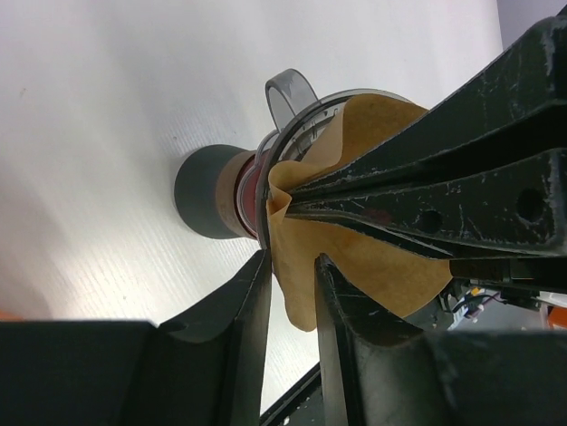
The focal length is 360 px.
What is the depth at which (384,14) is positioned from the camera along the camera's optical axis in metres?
0.458

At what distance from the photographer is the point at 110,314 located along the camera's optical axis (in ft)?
0.983

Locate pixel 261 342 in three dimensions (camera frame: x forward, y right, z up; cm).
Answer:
(10.1, -0.6, -3.7)

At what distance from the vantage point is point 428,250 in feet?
0.475

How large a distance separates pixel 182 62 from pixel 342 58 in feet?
0.656

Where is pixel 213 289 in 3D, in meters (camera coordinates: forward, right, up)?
(0.352, -0.070, -0.076)

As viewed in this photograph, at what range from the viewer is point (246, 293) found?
9.6cm

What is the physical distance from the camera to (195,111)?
1.073 ft

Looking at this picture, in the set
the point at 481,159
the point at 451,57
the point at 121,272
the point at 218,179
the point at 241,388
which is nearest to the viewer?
the point at 241,388

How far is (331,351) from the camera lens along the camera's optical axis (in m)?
0.078

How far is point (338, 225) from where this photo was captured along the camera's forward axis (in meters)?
0.161

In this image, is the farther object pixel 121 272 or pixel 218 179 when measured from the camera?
pixel 121 272

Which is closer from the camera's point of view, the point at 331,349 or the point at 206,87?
the point at 331,349

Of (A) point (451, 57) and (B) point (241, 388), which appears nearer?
(B) point (241, 388)

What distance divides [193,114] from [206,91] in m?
0.026

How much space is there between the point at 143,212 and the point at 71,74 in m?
0.119

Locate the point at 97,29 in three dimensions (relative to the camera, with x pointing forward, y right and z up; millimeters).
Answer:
(277, -146, 144)

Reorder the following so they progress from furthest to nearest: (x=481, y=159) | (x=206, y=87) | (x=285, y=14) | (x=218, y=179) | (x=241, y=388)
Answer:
(x=285, y=14) → (x=206, y=87) → (x=218, y=179) → (x=481, y=159) → (x=241, y=388)

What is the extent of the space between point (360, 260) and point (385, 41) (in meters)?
0.397

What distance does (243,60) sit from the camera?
0.350 m

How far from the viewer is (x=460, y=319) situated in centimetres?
62.8

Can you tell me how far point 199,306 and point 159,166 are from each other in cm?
25.0

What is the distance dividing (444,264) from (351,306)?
0.347 feet
